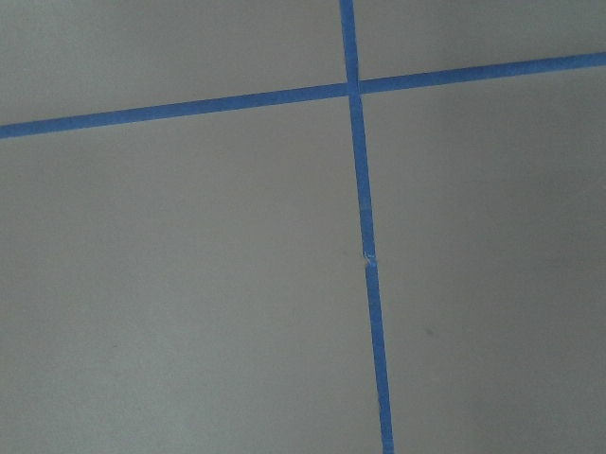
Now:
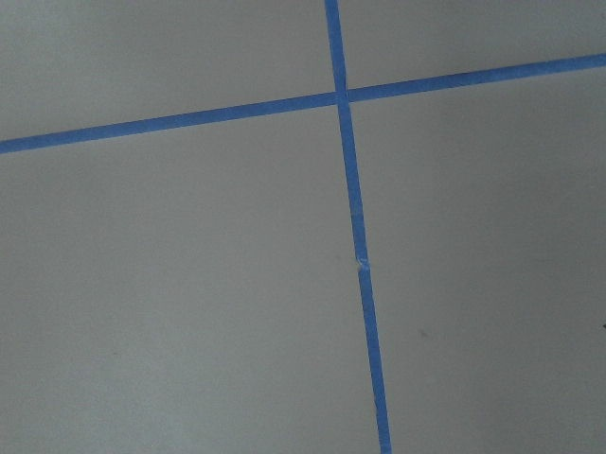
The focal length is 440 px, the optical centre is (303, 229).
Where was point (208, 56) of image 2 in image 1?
[217, 42]
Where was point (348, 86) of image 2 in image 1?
[360, 77]
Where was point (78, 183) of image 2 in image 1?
[79, 170]
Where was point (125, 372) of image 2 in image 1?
[125, 365]
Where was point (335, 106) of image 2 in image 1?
[346, 97]
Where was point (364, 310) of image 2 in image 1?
[370, 307]
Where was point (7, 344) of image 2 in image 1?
[4, 335]
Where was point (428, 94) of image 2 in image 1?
[442, 87]
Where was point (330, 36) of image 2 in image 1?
[343, 25]
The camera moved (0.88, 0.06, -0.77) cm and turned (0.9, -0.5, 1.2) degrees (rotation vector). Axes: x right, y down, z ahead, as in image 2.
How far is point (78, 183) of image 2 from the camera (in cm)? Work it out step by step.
In image 1: (79, 170)
Lens distortion: small
Corrected for the turn = (79, 170) rotated by (-0.9, 0.5, -1.2) degrees = (83, 182)
Disparity in x = 83 - 78 = 5 px, too small to triangulate
Estimated depth: about 35.5 cm
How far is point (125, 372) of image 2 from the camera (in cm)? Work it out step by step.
In image 1: (125, 365)
Lens distortion: small
Corrected for the turn = (125, 365) rotated by (-0.9, 0.5, -1.2) degrees = (132, 376)
Disparity in x = 132 - 125 = 7 px, too small to triangulate
Estimated depth: about 37.6 cm
